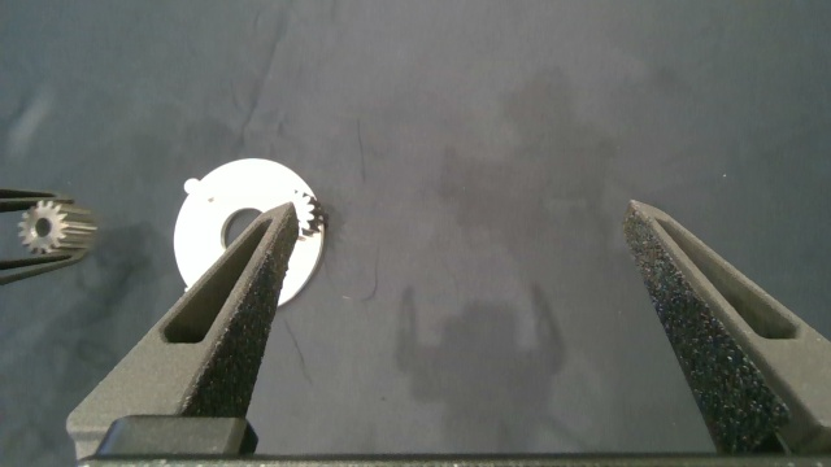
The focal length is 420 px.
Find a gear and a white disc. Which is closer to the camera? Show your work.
Gear: at (56, 225), depth: about 32.7 cm
White disc: at (249, 183), depth: about 38.2 cm
Comparison: 32.7 < 38.2
Closer to the camera: gear
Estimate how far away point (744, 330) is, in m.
0.078
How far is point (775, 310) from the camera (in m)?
0.082
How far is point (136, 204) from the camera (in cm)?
40.1
